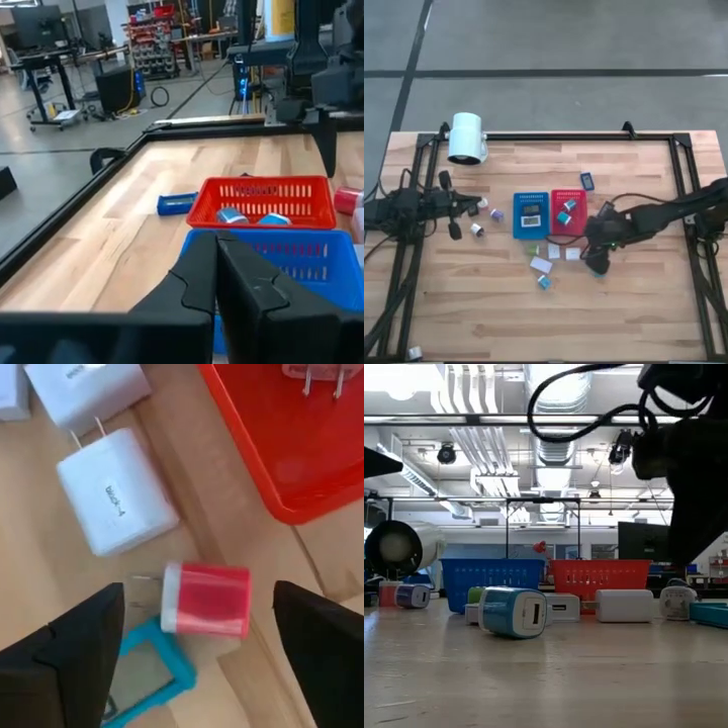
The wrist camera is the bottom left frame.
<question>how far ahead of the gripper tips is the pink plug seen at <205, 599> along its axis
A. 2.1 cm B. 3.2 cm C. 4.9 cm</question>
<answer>A</answer>
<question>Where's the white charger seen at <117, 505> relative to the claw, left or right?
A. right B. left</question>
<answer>B</answer>
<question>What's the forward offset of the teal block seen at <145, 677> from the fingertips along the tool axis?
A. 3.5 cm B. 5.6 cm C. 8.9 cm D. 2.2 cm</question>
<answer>D</answer>
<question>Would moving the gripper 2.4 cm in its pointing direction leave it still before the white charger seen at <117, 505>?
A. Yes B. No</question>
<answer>A</answer>
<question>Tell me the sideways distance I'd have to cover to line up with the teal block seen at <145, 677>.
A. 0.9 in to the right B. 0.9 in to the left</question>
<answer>B</answer>
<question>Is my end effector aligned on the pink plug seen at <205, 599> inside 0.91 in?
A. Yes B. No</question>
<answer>A</answer>
